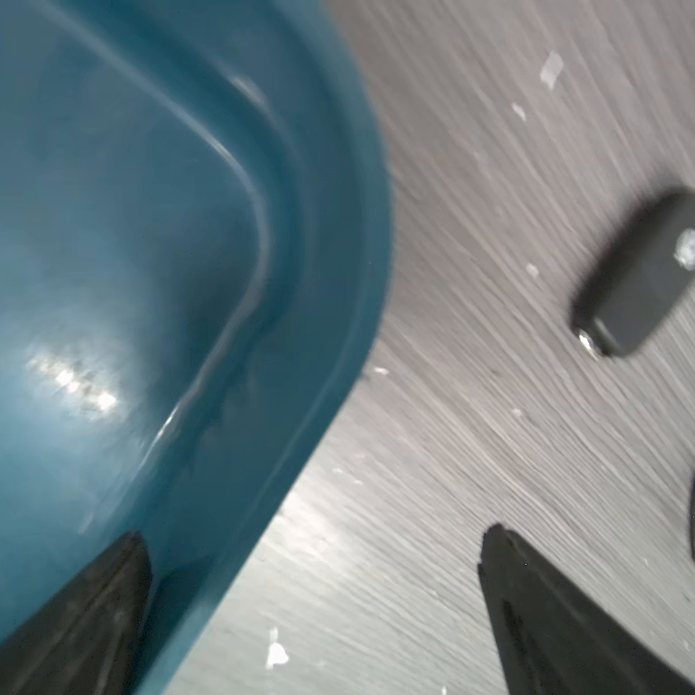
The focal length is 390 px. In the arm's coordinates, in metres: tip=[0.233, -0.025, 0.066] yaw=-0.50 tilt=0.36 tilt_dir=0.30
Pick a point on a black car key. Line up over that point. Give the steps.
Black car key: at (654, 264)
Spot straight below the gripper: (272, 449)
Gap right in the image: about 0.148 m
Gap up in the image: about 0.063 m
Image right, in the arm's axes = (cos(yaw), sin(yaw)) = (cos(-0.50), sin(-0.50)) = (0.878, -0.479)
Image up, in the arm's axes = (-sin(yaw), cos(yaw)) = (0.479, 0.878)
Move = gap right * image right + gap up * image up = 0.148 * (0.878, -0.479) + 0.063 * (0.479, 0.878) = (0.160, -0.016) m
Target = tip + move = (0.233, -0.025) + (0.160, -0.016) = (0.393, -0.041) m
Distance to move = sqrt(0.160^2 + (-0.016)^2) = 0.161 m
Lined up before the move (within 0.02 m)? 0.161 >= 0.02, so no
